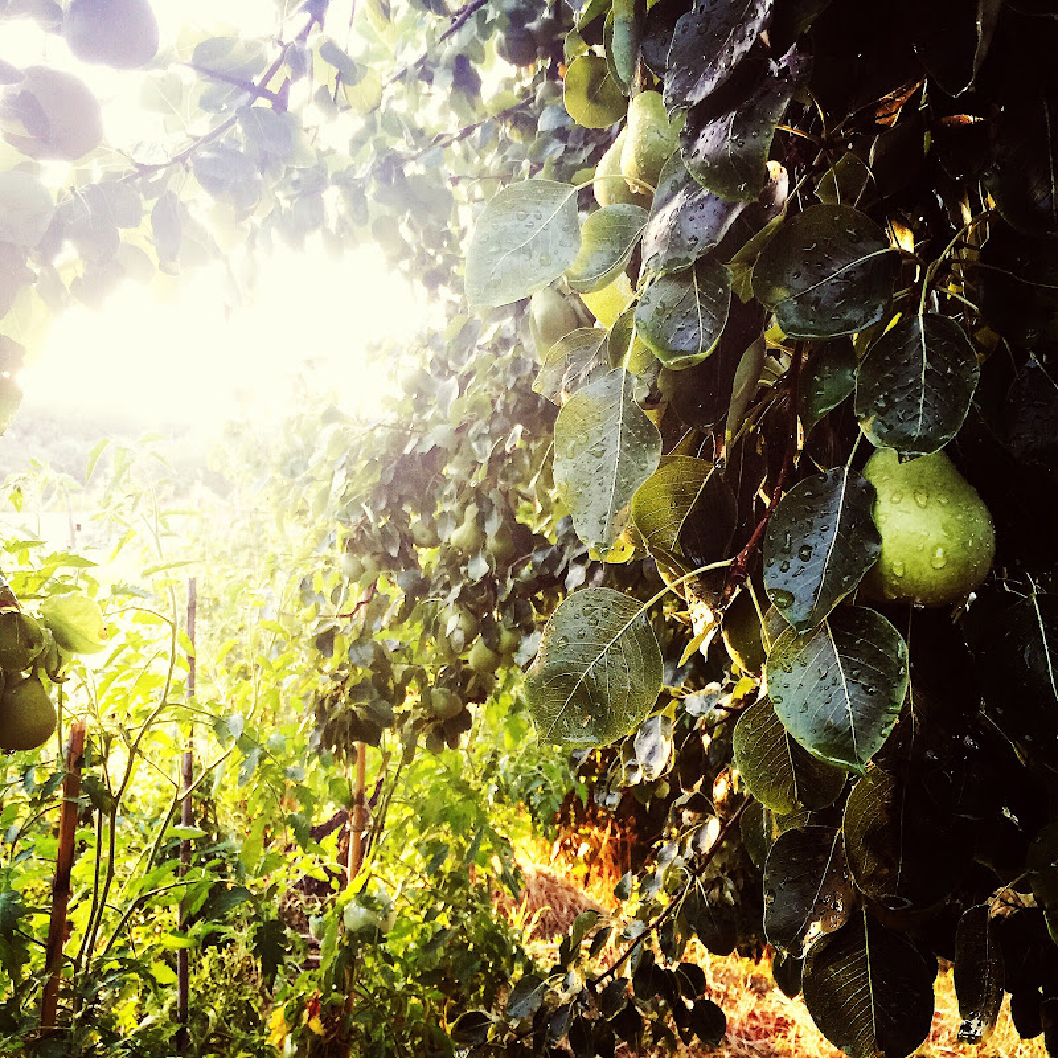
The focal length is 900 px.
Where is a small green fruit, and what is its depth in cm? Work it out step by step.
Position in the image: (927, 530)
Opposite edges: (892, 448), (944, 605)
Apparent size = sqrt((944 - 892)**2 + (605 - 448)**2) = 165 px
True size ~ 6.7 cm
Distance from the camera = focal length * true size / apparent size = 900 * 6.7 / 165 = 36.5 cm
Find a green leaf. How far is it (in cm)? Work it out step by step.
Position in the image: (603, 456)
Opposite edges: (595, 549), (611, 372)
Apparent size = sqrt((611 - 595)**2 + (549 - 372)**2) = 178 px
True size ~ 7.6 cm
Distance from the camera = focal length * true size / apparent size = 900 * 7.6 / 178 = 38.4 cm
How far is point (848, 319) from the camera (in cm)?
33.4
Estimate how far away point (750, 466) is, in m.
0.43
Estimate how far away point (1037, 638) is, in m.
0.33
